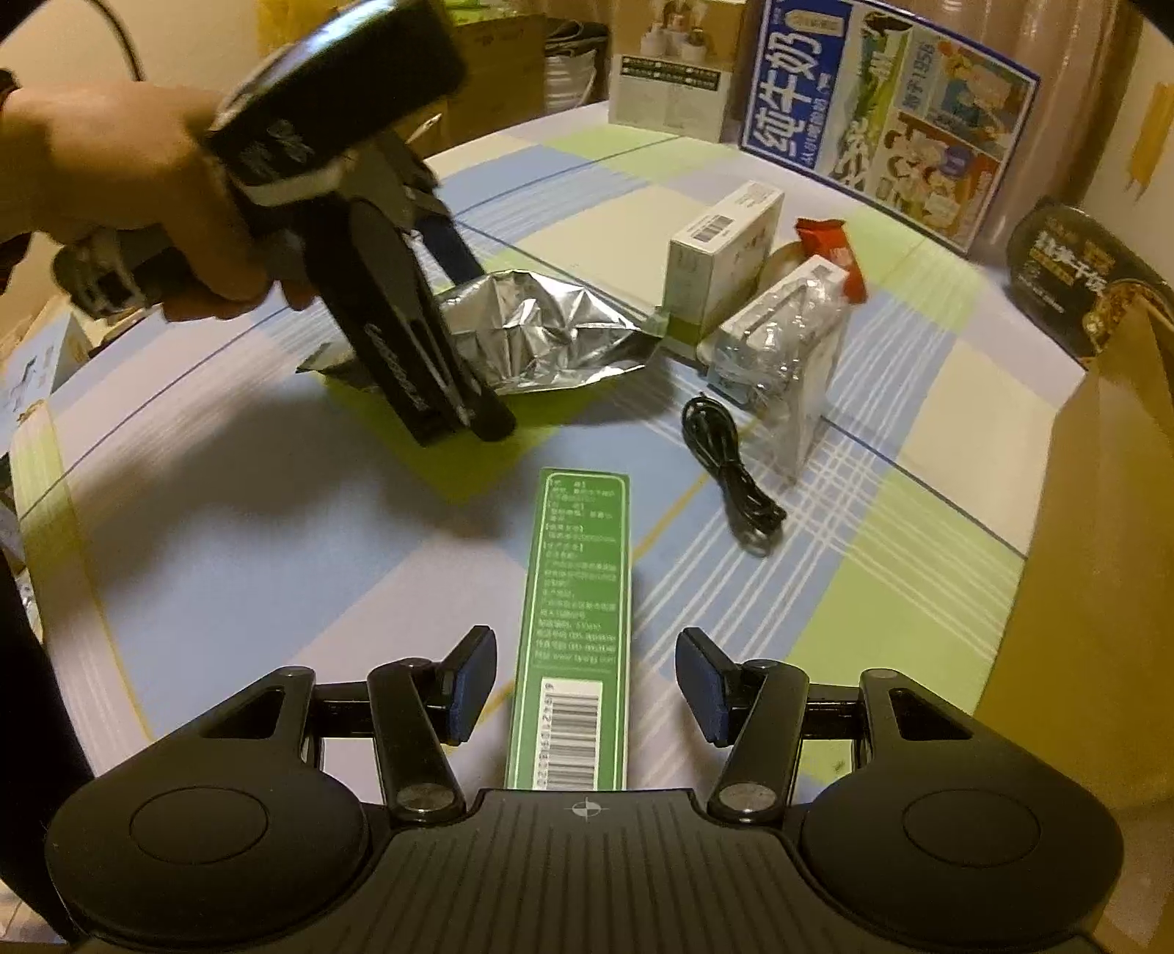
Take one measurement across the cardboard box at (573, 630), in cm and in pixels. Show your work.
True span ≈ 2.4 cm
Opposite edges: (522, 628), (629, 633)
Span in the image = √((629 − 522)² + (633 − 628)²) = 107 px
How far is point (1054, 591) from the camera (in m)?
0.171
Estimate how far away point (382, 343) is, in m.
0.174
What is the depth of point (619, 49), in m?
0.430
